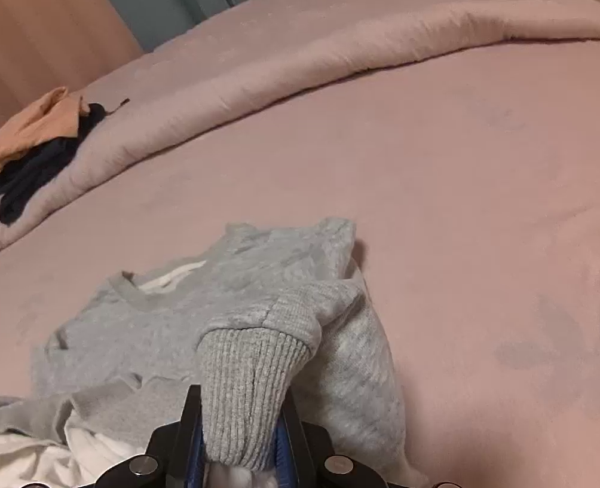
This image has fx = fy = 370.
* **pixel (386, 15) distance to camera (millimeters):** 510
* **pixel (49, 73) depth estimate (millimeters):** 1124
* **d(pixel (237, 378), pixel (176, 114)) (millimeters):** 579
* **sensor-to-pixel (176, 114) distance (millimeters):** 577
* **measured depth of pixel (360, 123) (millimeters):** 447
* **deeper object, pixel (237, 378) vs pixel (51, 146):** pixel (51, 146)
